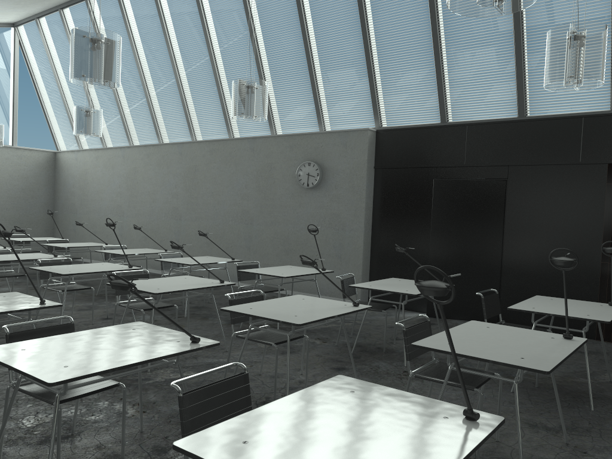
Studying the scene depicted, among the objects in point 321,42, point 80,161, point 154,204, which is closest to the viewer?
point 321,42

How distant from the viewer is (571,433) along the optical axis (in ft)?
11.1

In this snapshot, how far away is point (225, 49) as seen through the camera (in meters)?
8.82

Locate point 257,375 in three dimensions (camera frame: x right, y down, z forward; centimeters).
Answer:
(-40, 118, 431)

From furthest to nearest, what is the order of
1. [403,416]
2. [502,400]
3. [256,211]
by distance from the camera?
[256,211]
[502,400]
[403,416]

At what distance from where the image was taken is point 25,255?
21.8ft

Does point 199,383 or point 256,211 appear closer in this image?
point 199,383

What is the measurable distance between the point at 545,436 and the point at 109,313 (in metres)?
5.03

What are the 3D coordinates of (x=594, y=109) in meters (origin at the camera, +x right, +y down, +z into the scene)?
(3.25, -1.35, 5.98)

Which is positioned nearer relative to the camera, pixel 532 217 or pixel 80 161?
pixel 532 217

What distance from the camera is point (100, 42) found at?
12.6ft

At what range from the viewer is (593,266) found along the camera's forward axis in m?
5.97

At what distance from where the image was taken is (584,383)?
440cm

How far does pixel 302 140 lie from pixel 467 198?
9.01ft

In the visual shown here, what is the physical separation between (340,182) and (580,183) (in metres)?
3.14

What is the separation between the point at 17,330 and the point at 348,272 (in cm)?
425

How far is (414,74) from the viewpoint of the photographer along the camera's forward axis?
7.07 meters

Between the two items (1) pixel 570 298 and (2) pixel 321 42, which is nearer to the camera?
(1) pixel 570 298

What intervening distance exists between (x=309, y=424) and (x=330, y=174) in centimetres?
628

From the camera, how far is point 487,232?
21.9 ft

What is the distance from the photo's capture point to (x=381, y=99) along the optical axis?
7.45 meters

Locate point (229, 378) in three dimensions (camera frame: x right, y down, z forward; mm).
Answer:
(-313, 609, 2174)

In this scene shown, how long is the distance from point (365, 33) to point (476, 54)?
1.56 metres
